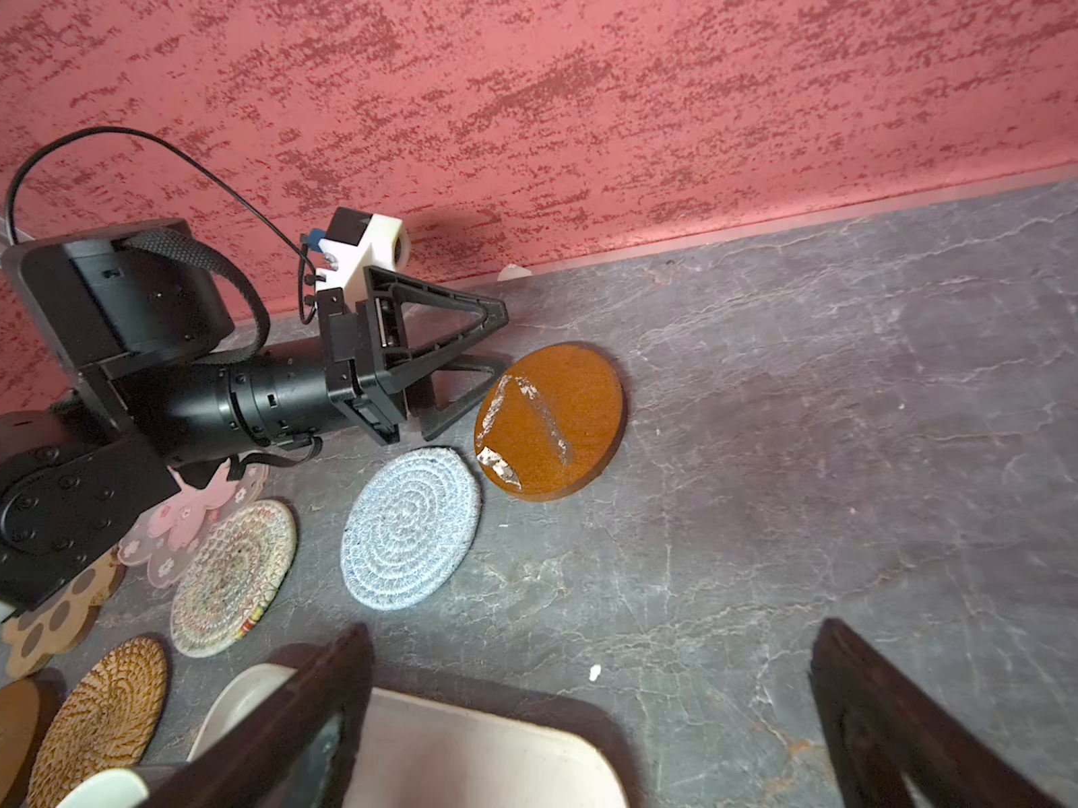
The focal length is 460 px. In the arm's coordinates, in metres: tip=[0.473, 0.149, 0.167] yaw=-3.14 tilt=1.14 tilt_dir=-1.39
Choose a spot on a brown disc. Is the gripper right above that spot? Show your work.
Brown disc: pixel (551, 416)
Going straight down, the gripper lands at: (700, 705)
Offset right in the image ≈ -0.072 m
Offset up in the image ≈ 0.155 m
Image right, in the arm's axes = (cos(yaw), sin(yaw)) = (cos(-3.14), sin(-3.14)) = (-1.000, -0.002)
Image up, in the arm's axes = (-sin(yaw), cos(yaw)) = (0.002, -1.000)
Move = offset right × image right + offset up × image up = -0.072 × (-1.000, -0.002) + 0.155 × (0.002, -1.000) = (0.072, -0.155) m
Target = tip + move = (0.473, 0.149) + (0.072, -0.155) = (0.545, -0.006) m
Distance to move = √(0.072² + (-0.155)²) = 0.171 m
Lined up (within 0.02 m)? 0.171 ≥ 0.02, so no
